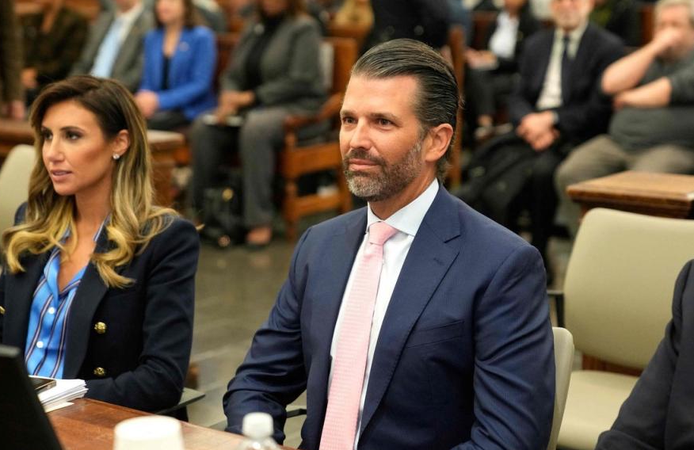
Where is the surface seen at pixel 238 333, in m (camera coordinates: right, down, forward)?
(-0.47, 0.48, 4.71)

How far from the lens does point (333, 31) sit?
787cm

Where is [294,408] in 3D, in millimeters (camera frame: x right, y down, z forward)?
(-115, 402, 2358)

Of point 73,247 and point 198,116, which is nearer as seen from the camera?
point 73,247

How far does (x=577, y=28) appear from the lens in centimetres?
548

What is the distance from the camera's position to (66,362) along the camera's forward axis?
2.56 m

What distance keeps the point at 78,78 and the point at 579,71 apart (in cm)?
334

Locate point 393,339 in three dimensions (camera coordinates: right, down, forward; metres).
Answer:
(0.09, 0.22, 2.03)

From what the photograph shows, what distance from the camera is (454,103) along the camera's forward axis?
2.19 m

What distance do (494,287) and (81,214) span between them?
1.22 m

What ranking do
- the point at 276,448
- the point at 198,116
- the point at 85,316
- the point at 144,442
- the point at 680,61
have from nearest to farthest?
the point at 144,442
the point at 276,448
the point at 85,316
the point at 680,61
the point at 198,116

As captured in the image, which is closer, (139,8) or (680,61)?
(680,61)

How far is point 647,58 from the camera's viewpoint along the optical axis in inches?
204

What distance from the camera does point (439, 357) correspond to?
79.1 inches

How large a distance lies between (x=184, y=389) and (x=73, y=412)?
2.13 feet

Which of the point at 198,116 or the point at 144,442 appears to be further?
the point at 198,116

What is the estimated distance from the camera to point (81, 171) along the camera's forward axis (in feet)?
8.80

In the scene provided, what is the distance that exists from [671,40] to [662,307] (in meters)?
2.50

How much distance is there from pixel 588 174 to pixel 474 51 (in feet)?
12.1

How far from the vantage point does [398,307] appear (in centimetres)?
205

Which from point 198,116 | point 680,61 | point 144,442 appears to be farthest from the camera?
point 198,116

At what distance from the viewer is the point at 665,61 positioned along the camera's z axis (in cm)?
524

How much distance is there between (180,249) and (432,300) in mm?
824
